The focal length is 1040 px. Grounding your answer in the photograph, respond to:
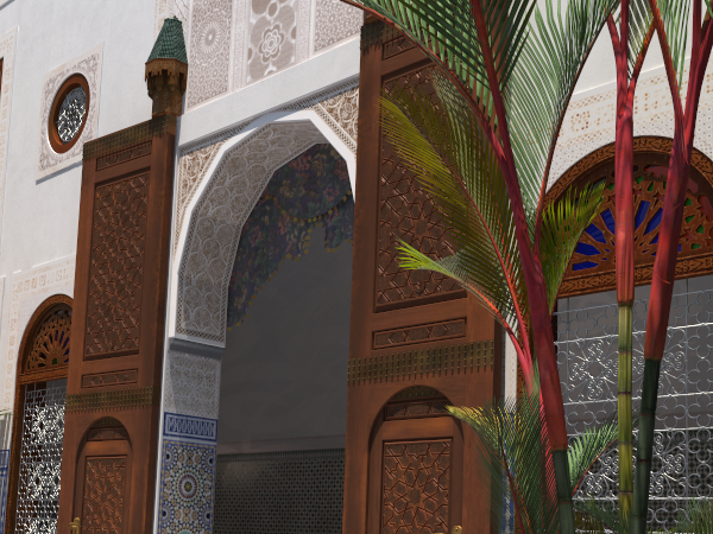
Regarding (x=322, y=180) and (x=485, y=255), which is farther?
(x=322, y=180)

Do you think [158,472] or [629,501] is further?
[158,472]

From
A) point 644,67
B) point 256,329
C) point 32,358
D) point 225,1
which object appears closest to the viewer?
point 644,67

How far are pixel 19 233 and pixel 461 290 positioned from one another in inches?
117

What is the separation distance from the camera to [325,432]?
6.72 metres

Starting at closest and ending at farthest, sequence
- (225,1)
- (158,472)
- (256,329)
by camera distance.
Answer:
1. (158,472)
2. (225,1)
3. (256,329)

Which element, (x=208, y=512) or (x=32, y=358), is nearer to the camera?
(x=208, y=512)

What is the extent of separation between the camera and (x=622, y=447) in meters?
1.97

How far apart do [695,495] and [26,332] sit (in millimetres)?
3307

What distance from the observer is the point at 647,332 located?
1.80 m

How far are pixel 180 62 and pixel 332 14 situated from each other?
85cm

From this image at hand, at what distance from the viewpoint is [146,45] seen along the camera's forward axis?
4.73 m

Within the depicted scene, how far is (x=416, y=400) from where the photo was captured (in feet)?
10.3

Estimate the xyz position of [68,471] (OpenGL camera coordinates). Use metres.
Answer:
(-1.22, -0.86, -4.30)

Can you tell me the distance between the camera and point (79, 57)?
513 cm

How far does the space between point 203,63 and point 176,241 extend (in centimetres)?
73

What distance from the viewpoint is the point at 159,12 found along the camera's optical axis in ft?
15.4

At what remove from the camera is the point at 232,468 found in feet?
23.9

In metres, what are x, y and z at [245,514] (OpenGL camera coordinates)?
(-0.78, -1.72, -7.09)

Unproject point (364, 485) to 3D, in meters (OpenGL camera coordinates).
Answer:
(0.02, -0.68, -3.18)

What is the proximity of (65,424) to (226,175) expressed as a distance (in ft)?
4.17

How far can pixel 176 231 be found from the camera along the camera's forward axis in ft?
14.0

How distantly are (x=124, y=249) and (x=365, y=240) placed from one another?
1399mm
